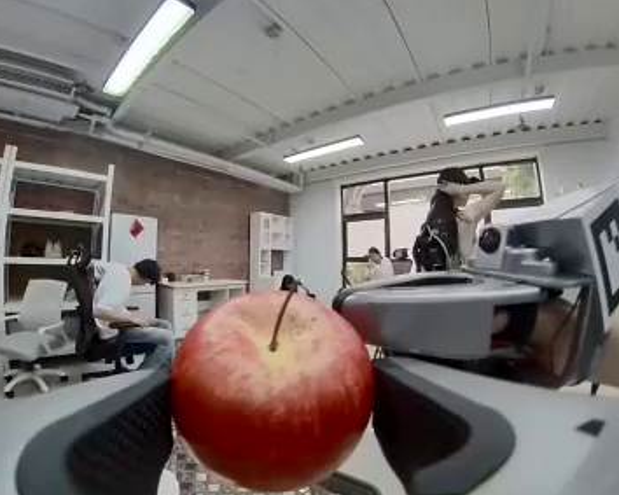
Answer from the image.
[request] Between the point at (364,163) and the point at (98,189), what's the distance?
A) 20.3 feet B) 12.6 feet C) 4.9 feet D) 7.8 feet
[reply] B)
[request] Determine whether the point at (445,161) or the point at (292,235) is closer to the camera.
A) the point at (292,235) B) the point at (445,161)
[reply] B)
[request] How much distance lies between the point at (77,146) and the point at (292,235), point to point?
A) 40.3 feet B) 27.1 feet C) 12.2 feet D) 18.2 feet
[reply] C)
